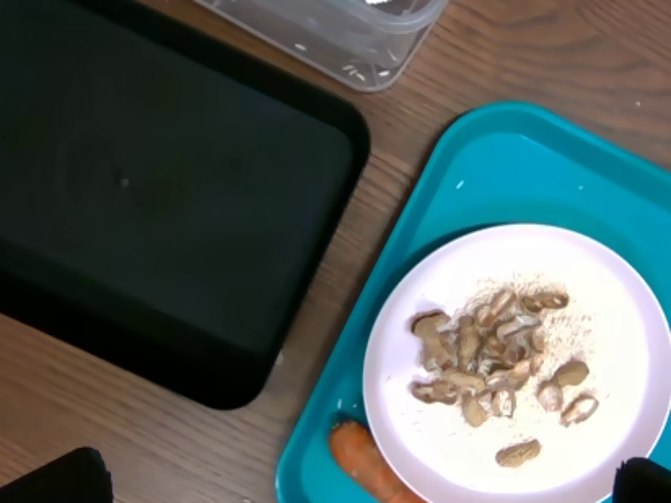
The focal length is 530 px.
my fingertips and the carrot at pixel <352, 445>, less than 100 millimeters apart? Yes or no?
no

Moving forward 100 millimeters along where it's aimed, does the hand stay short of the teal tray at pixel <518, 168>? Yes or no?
yes

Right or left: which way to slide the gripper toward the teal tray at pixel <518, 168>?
right

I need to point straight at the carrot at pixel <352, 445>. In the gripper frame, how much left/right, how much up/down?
The alignment correction needed for the carrot at pixel <352, 445> in the gripper frame is 6 millimeters to the left and 147 millimeters down.

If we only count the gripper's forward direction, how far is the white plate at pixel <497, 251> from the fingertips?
224 millimeters along the approach axis.

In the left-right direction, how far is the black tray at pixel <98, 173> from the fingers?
162 millimeters to the left to line up with the black tray at pixel <98, 173>.

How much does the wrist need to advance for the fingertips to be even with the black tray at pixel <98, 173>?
Roughly 249 millimeters.

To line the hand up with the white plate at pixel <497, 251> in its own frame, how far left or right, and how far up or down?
To line the gripper up with the white plate at pixel <497, 251> in its own frame, it should move 80 millimeters to the right and 46 millimeters down.

